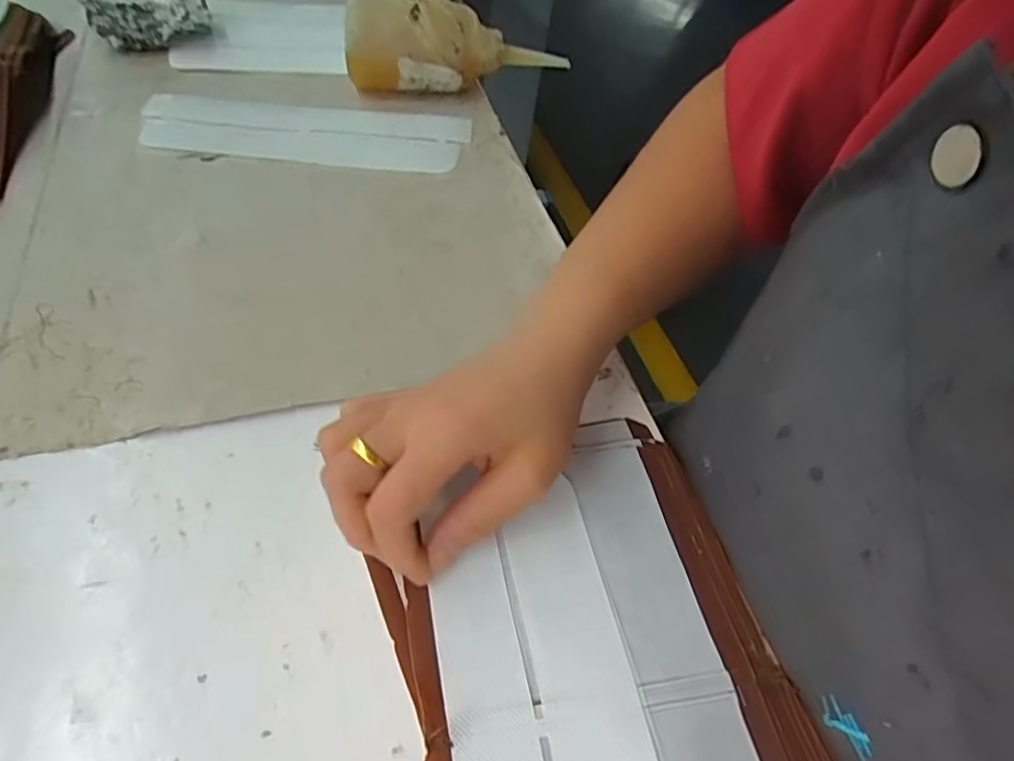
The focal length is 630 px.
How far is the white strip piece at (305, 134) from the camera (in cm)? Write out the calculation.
Endpoints: (141, 119), (465, 144)
Real size ≈ 22.6 cm
Apparent size = sqrt((465 - 141)^2 + (144 - 119)^2) = 325 px
Distance from the camera = focal length * real size / apparent size = 630 * 22.6 / 325 = 43.8 cm
